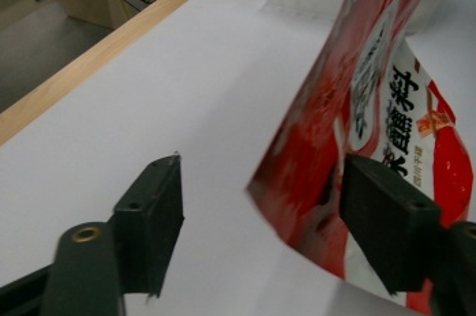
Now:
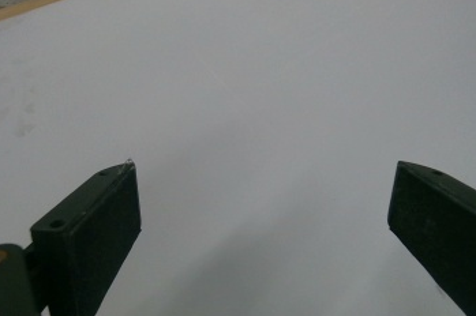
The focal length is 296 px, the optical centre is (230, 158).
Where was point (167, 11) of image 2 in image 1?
[58, 185]
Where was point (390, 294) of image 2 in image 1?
out of view
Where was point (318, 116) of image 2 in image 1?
[233, 303]
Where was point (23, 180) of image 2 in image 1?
out of view
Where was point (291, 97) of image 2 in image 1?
[203, 284]
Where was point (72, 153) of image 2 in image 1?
out of view
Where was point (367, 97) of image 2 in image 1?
[272, 261]
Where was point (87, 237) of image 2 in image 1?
on the gripper
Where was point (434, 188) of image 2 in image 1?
on the gripper
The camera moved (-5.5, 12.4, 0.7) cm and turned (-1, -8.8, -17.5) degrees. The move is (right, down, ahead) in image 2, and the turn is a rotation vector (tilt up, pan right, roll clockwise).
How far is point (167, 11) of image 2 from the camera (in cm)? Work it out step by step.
In image 1: (58, 185)
Lens distortion: small
Without the rotation = (58, 185) rotated by (1, 8.8, 17.5) degrees = (114, 136)
Shift in y = 136 - 11 = 125 px
Pixels from centre = 136 - 158 = -22 px
Depth = (focal length × move down - pixels from centre × move ahead) / shift = (296 × 12.4 - (-22) × 0.7) / 125 = (3670.4 - (-15.4)) / 125 = 3685.8 / 125 = 29.5 cm
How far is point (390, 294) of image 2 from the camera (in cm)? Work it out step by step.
In image 1: out of view, so can't triangulate
Estimated depth ≈ 12.7 cm
